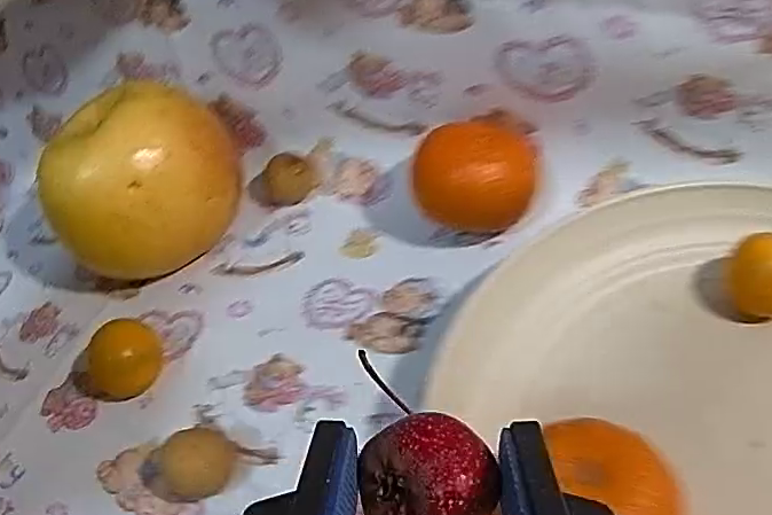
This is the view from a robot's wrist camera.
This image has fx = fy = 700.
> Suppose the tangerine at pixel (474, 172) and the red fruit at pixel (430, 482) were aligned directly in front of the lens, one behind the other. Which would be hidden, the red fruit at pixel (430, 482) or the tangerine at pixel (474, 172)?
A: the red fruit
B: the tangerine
B
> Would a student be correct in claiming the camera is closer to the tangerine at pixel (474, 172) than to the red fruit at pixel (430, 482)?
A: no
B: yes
A
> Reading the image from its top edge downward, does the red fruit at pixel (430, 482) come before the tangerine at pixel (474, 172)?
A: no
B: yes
A
